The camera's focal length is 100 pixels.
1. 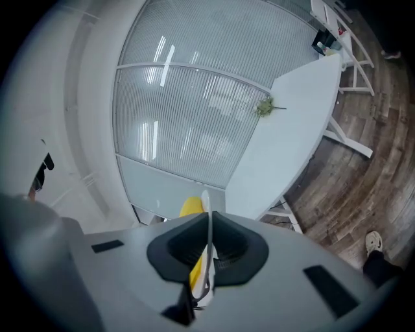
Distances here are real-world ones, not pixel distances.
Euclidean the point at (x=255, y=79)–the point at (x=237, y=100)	24.0 cm
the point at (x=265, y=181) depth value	47.0 cm
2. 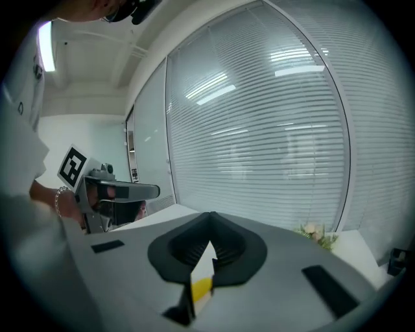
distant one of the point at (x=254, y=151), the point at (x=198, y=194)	The point at (x=198, y=194)
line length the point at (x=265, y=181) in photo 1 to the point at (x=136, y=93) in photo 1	134.7 cm
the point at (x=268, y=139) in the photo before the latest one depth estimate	55.1 cm
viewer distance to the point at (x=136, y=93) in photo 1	73.6 cm
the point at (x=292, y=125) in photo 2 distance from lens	31.2 cm
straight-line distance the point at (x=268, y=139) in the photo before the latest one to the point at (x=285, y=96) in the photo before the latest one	28.9 cm
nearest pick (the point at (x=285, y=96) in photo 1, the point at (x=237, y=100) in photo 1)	The point at (x=285, y=96) in photo 1
